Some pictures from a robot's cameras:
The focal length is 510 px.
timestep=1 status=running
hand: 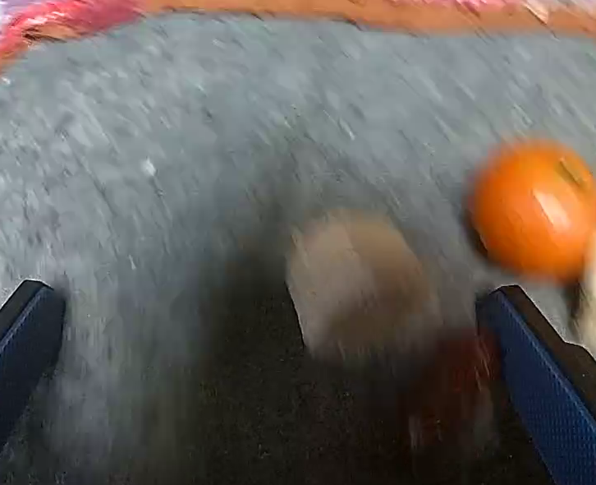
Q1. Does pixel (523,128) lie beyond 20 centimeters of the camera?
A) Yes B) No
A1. B)

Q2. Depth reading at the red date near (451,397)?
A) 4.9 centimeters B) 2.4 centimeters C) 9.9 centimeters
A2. C)

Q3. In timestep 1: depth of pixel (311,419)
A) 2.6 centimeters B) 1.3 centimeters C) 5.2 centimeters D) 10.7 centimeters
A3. D)

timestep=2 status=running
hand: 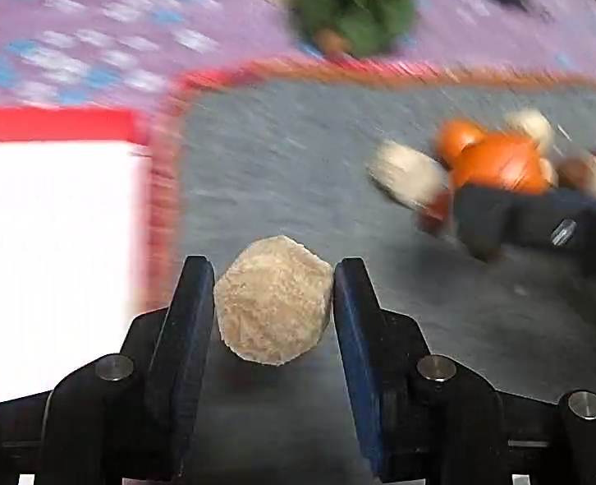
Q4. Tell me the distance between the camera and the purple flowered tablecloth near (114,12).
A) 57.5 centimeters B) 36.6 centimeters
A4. B)

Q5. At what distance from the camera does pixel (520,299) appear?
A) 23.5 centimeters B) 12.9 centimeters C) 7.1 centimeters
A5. A)

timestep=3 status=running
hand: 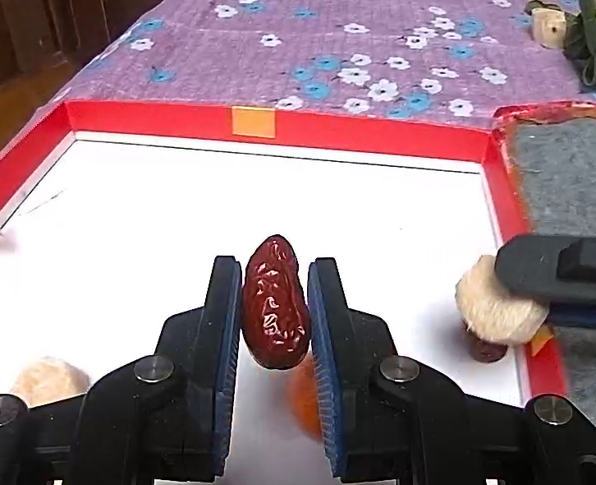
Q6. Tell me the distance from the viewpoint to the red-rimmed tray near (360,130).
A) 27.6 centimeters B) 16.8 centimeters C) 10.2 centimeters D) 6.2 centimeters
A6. A)

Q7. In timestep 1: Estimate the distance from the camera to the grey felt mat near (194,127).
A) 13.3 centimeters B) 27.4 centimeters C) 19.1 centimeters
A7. A)

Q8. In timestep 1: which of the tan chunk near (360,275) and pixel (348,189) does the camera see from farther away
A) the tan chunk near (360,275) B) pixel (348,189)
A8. B)

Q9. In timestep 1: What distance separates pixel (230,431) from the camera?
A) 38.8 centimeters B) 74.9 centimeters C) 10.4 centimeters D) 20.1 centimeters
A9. C)

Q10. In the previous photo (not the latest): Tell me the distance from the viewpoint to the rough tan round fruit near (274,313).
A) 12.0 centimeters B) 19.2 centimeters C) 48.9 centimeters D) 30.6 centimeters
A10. A)

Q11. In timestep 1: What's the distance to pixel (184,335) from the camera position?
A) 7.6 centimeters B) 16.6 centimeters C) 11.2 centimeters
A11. C)

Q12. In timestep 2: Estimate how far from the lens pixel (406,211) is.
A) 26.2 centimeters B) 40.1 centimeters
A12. A)

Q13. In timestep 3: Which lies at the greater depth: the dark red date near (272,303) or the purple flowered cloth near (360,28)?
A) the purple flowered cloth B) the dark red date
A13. A)

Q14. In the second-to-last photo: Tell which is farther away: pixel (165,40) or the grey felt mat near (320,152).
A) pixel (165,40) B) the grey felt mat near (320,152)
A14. A)

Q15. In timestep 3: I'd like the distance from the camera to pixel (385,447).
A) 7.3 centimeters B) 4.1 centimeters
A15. A)

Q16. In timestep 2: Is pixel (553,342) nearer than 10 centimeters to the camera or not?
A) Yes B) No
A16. B)

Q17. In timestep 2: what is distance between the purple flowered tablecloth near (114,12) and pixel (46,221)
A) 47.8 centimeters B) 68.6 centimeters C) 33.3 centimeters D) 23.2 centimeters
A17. D)

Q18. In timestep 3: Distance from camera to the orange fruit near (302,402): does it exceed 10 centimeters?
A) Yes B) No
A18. A)

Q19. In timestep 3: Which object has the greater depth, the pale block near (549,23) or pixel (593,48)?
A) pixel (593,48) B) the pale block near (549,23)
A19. B)

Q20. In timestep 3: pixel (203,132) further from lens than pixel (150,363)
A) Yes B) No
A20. A)

